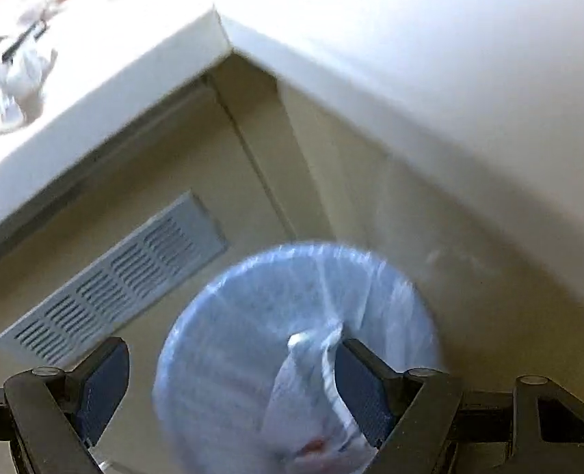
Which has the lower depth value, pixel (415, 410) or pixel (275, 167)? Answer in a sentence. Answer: Out of pixel (415, 410) and pixel (275, 167), closest to the camera is pixel (415, 410).
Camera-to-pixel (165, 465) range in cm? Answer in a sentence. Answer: The distance from the camera to pixel (165, 465) comes out to 60.8 centimetres.
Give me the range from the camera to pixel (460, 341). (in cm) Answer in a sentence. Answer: Pixel (460, 341) is at a depth of 38.8 centimetres.
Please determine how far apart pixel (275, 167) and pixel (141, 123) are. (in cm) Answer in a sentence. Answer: Pixel (275, 167) and pixel (141, 123) are 13.9 centimetres apart.
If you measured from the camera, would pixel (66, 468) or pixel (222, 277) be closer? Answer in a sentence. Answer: Checking pixel (66, 468) against pixel (222, 277), the one with less depth is pixel (66, 468).
